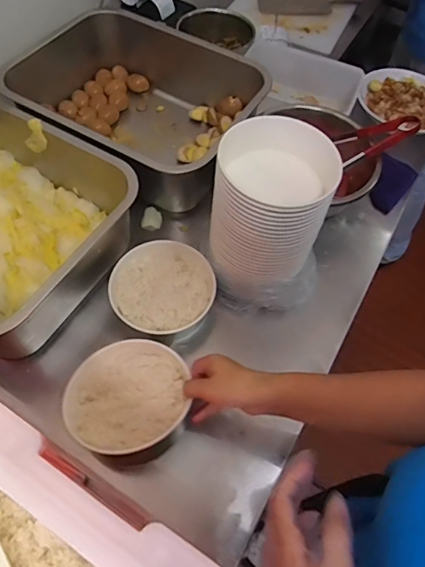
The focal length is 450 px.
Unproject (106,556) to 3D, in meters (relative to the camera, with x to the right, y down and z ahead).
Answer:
(-0.068, 0.175, 0.307)

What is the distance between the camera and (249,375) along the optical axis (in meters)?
0.537

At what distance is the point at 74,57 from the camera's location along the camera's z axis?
0.923 metres

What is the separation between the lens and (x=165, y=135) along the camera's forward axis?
37.04 inches

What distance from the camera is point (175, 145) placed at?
3.049 ft

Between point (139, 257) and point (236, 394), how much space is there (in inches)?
11.85

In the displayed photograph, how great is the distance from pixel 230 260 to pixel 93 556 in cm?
43.6

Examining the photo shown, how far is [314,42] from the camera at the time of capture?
122.5cm

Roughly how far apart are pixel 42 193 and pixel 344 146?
0.578m

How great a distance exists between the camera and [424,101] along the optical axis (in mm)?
951

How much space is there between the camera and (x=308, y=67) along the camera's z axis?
39.36 inches

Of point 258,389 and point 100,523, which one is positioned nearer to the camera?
point 100,523

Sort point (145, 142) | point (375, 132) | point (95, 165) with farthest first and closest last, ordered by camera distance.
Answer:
point (145, 142) → point (375, 132) → point (95, 165)

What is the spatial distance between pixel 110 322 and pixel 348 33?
50.02 inches

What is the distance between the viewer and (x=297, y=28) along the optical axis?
121.2cm

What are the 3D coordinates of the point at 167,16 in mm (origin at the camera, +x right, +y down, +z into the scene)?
(-104, -622, 1006)

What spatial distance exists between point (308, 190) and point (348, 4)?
102.9cm

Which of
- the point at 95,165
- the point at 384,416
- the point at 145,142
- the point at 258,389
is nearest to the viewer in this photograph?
the point at 384,416

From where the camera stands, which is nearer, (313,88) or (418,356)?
(313,88)

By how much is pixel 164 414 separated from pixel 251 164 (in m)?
0.359

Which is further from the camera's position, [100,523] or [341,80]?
[341,80]

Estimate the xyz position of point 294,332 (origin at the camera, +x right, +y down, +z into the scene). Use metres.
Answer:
(0.138, 0.081, 0.762)

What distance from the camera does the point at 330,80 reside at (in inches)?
39.67
